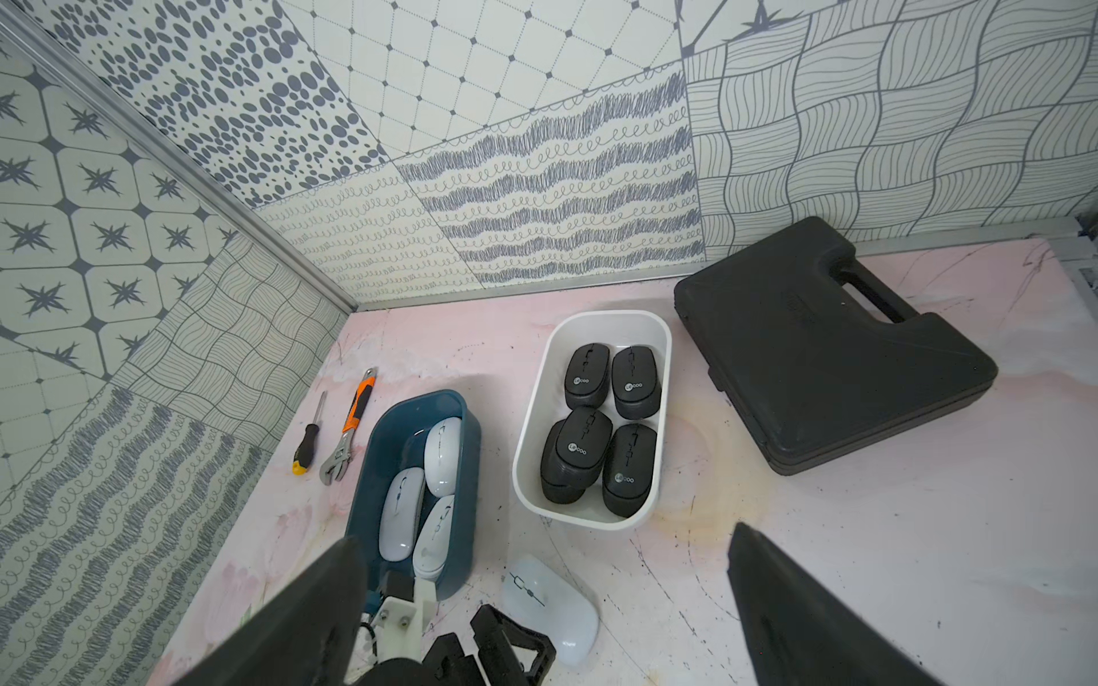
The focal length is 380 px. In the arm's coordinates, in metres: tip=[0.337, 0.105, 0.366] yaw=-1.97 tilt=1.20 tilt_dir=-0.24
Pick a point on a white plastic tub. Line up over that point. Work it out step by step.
White plastic tub: pixel (528, 470)
Going straight down, the gripper lands at: (692, 650)
Error right in the picture ≈ -0.143 m
Error up in the picture ≈ 0.157 m
Picture right, in the arm's axes = (cos(yaw), sin(yaw)) = (cos(-1.97), sin(-1.97)) = (-0.389, -0.921)
Picture up, in the arm's axes = (-sin(yaw), cos(yaw)) = (0.921, -0.389)
Move = error right × picture right + error up × picture up = -0.143 × (-0.389, -0.921) + 0.157 × (0.921, -0.389) = (0.200, 0.071) m
Goal = tip + move = (0.337, 0.105) + (0.200, 0.071) = (0.537, 0.176) m
Distance to move = √(0.200² + 0.071²) = 0.212 m
Lined up before moving (within 0.02 m)? 0.212 ≥ 0.02, so no
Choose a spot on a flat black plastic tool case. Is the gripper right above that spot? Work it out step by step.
Flat black plastic tool case: pixel (831, 356)
Going straight down, the gripper lands at: (692, 650)
Error right in the picture ≈ 0.183 m
Error up in the picture ≈ 0.201 m
Picture right, in the arm's axes = (cos(yaw), sin(yaw)) = (cos(-1.97), sin(-1.97)) = (-0.389, -0.921)
Picture up, in the arm's axes = (-sin(yaw), cos(yaw)) = (0.921, -0.389)
Move = error right × picture right + error up × picture up = 0.183 × (-0.389, -0.921) + 0.201 × (0.921, -0.389) = (0.114, -0.247) m
Goal = tip + move = (0.337, 0.105) + (0.114, -0.247) = (0.451, -0.142) m
Distance to move = √(0.114² + (-0.247)²) = 0.272 m
Lined up (within 0.02 m)? 0.272 ≥ 0.02, so no
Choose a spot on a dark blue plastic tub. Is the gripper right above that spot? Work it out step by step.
Dark blue plastic tub: pixel (469, 505)
Going straight down, the gripper lands at: (692, 650)
Error right in the picture ≈ -0.231 m
Error up in the picture ≈ 0.137 m
Picture right, in the arm's axes = (cos(yaw), sin(yaw)) = (cos(-1.97), sin(-1.97)) = (-0.389, -0.921)
Picture up, in the arm's axes = (-sin(yaw), cos(yaw)) = (0.921, -0.389)
Move = error right × picture right + error up × picture up = -0.231 × (-0.389, -0.921) + 0.137 × (0.921, -0.389) = (0.216, 0.159) m
Goal = tip + move = (0.337, 0.105) + (0.216, 0.159) = (0.553, 0.264) m
Distance to move = √(0.216² + 0.159²) = 0.268 m
Lined up (within 0.02 m)? 0.268 ≥ 0.02, so no
